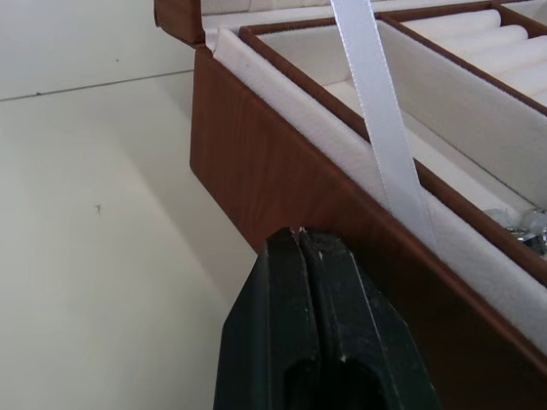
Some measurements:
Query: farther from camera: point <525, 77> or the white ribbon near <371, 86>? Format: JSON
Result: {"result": "point <525, 77>"}
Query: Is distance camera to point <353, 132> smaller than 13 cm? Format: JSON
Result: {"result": true}
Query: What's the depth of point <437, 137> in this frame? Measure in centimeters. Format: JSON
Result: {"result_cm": 14.2}
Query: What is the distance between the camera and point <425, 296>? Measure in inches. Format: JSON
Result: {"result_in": 3.1}
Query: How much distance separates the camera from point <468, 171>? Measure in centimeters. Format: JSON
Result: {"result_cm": 13.2}
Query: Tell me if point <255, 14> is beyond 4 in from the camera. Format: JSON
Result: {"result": true}
